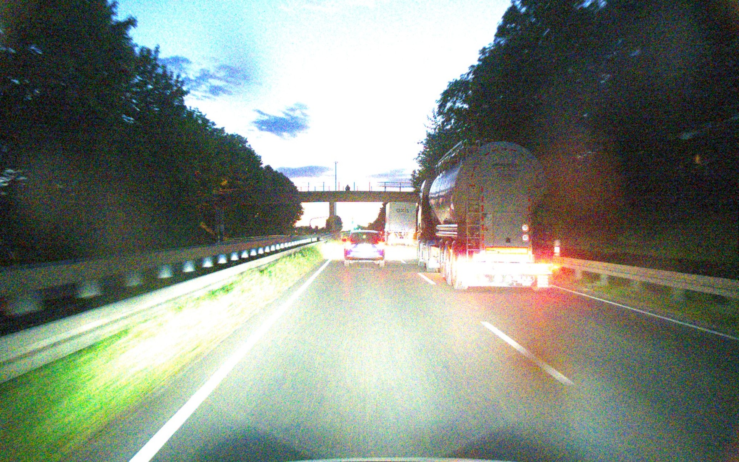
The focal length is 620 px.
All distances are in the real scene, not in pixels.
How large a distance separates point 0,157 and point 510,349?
31002 millimetres

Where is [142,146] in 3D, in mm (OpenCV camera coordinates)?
(-15257, -5020, 40757)

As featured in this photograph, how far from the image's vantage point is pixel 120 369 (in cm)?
557

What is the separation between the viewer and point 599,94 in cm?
2335

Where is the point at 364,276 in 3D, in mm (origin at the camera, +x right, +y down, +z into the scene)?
(-340, 1474, 19597)

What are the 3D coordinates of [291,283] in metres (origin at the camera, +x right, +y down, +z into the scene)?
(-2.25, 1.43, 16.59)

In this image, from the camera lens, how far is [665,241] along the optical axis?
2265 centimetres

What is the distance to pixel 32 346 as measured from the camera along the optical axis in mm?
4827

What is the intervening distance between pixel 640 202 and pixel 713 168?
1711 centimetres

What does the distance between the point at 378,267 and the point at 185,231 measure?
4311 centimetres

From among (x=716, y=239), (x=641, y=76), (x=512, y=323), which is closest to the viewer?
(x=512, y=323)

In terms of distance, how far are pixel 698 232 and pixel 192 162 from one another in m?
33.9

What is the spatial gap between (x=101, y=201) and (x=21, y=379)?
39.6 metres

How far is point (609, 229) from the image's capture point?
87.1 feet

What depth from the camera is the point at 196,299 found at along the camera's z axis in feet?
29.1

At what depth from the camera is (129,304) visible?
21.7 feet

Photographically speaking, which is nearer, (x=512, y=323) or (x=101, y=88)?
(x=512, y=323)

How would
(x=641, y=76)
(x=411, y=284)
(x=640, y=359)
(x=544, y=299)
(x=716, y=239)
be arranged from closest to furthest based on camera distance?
(x=640, y=359), (x=544, y=299), (x=411, y=284), (x=716, y=239), (x=641, y=76)

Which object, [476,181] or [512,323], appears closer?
[512,323]

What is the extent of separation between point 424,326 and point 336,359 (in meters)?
2.73

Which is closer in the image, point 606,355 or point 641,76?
point 606,355

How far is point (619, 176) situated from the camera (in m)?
25.0

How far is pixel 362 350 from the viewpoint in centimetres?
773
